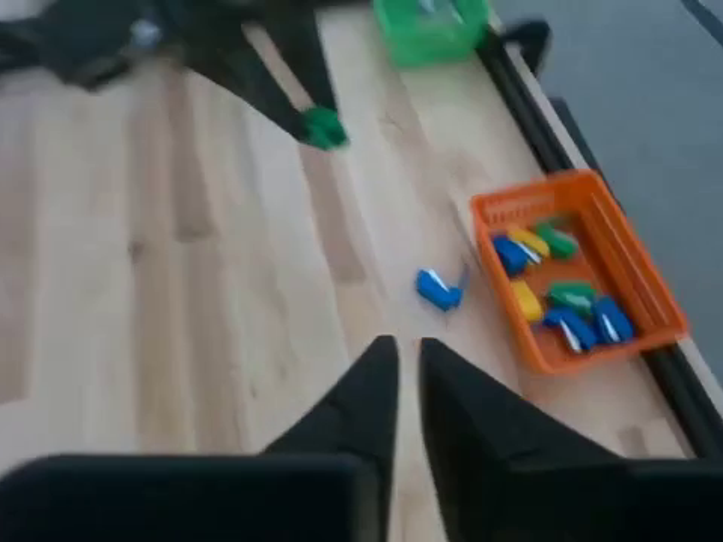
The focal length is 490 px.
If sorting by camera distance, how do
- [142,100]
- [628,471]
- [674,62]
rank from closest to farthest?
[628,471], [142,100], [674,62]

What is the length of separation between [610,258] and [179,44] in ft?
1.15

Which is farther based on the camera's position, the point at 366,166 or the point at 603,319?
the point at 366,166

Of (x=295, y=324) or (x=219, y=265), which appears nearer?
(x=295, y=324)

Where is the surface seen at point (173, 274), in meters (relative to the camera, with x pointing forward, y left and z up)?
(0.440, 0.169, -0.003)

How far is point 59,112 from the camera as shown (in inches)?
21.22

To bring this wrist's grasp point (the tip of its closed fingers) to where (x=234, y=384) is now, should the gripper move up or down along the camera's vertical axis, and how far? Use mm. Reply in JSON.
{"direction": "down", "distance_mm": 72}

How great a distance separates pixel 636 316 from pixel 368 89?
0.35 metres

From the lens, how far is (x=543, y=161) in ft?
1.57

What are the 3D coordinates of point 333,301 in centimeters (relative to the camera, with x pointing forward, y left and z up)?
(42.2, 2.4, -2.7)

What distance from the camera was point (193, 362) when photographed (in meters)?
0.40

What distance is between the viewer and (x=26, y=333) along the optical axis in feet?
1.37

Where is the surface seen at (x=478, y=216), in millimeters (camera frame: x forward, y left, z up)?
(391, -93, 44)

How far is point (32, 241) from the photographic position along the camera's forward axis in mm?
461

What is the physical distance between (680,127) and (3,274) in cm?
186.6

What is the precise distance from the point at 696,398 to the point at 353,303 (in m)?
0.27

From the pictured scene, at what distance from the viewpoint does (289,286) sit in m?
0.43

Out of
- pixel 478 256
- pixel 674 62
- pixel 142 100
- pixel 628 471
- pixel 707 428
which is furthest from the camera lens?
pixel 674 62

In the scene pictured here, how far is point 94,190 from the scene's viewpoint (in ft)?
1.59

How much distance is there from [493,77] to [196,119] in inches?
12.86

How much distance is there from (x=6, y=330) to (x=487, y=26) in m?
0.56

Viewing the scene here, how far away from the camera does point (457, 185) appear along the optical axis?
474 mm

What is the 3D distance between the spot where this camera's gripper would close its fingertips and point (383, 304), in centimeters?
31.0

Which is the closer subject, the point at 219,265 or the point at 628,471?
the point at 628,471

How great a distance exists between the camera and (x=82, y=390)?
39.3cm

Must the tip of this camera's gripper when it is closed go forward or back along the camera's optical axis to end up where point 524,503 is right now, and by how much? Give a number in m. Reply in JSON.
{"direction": "back", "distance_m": 0.056}

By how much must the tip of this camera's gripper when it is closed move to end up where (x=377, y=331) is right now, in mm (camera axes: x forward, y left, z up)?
(299, -2, -32)
